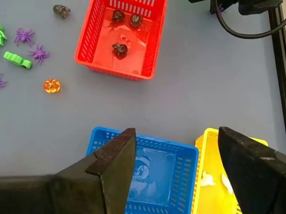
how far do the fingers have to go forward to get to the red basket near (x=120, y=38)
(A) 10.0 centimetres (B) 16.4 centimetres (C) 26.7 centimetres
C
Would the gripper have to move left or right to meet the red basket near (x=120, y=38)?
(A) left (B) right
A
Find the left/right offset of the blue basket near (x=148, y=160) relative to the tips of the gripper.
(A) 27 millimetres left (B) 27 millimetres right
A
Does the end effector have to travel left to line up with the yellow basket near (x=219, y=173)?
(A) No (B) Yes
A
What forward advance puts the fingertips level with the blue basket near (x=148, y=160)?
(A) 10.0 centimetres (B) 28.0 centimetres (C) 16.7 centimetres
C
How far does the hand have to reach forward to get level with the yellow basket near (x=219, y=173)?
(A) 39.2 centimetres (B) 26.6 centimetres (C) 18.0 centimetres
C
